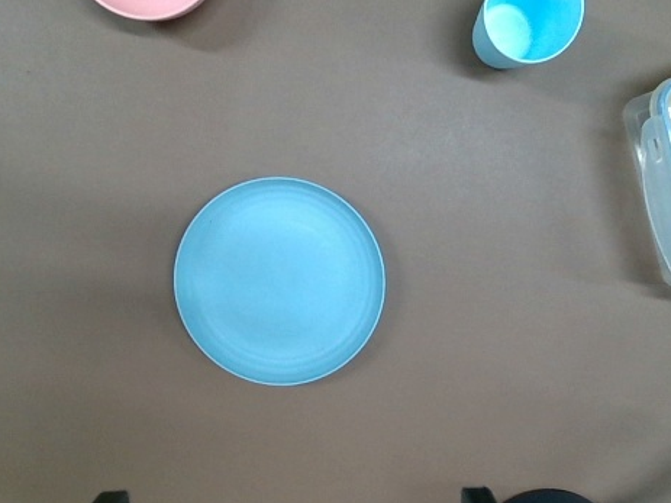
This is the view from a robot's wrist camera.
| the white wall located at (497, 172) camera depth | Not visible. |
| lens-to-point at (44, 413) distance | 22.3 inches. |
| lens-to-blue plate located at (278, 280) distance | 21.6 inches. |
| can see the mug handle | No. |
